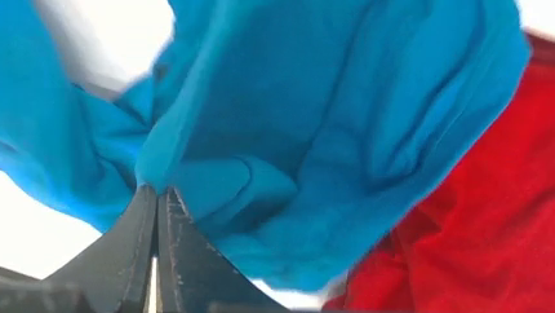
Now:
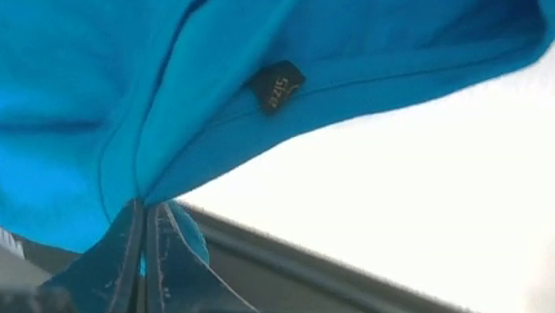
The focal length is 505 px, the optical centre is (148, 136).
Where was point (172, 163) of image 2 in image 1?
moved
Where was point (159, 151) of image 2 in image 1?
moved
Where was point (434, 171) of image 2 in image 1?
hidden
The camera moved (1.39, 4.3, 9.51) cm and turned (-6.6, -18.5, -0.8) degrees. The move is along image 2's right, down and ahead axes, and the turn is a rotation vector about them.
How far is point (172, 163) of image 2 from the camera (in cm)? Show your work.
Same point in image 1: it moved, so can't triangulate
Depth ≈ 15.2 cm
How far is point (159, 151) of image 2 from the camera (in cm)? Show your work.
Same point in image 1: it moved, so can't triangulate
Depth ≈ 15.0 cm
